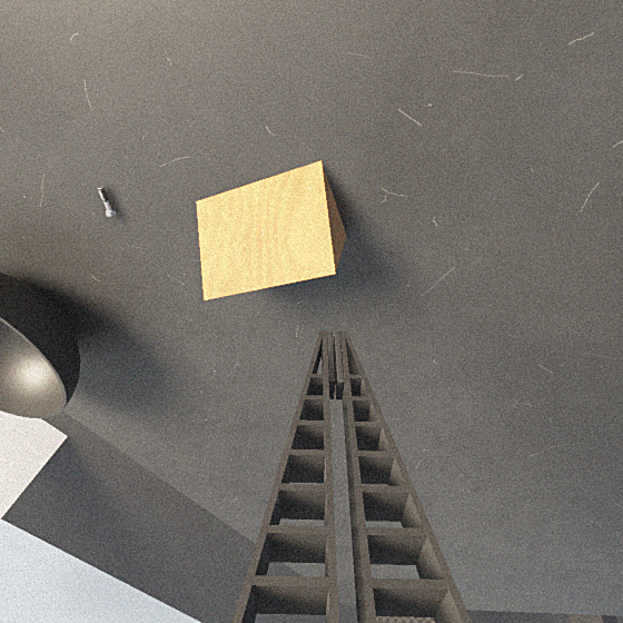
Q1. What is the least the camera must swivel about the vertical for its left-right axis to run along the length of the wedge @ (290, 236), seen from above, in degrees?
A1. approx. 21°

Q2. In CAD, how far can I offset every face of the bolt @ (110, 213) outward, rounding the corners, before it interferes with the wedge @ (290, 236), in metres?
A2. approx. 0.061 m

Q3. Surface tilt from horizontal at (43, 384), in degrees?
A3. approx. 58°

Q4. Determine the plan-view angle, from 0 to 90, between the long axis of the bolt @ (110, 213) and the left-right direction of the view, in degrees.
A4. approx. 86°

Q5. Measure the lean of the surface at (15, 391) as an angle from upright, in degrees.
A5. approx. 20°

